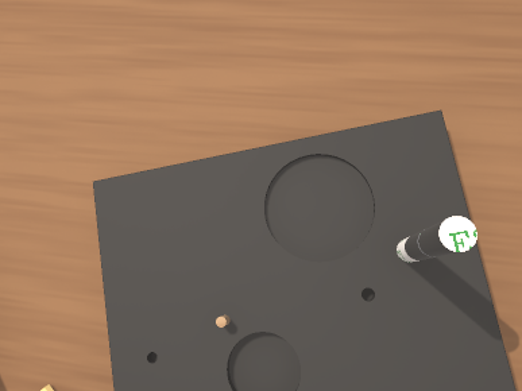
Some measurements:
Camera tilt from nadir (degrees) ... 12
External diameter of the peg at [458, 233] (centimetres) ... 1
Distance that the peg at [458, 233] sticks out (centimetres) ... 7
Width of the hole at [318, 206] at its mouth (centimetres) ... 5
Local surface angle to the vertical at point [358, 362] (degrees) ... 90
